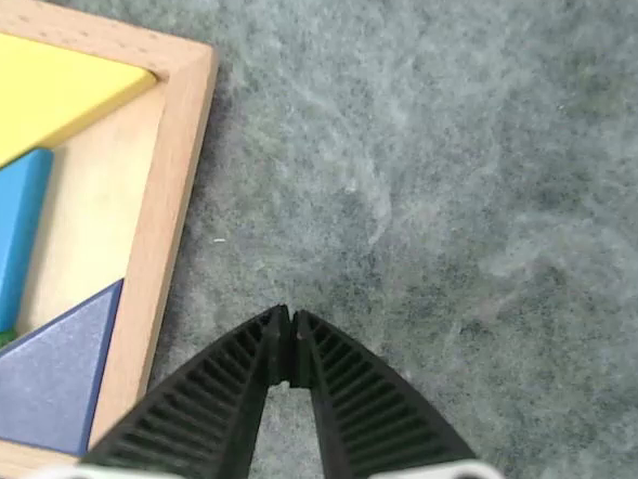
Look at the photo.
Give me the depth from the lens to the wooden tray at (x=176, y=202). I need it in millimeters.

Approx. 130 mm.

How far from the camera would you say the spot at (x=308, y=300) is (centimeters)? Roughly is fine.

Approx. 14 cm.

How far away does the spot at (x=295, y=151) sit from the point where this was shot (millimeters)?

Approx. 137 mm.

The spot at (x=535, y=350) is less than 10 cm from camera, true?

No.

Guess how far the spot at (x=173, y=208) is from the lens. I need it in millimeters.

Approx. 130 mm.

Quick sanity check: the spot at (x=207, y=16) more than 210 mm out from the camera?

No.

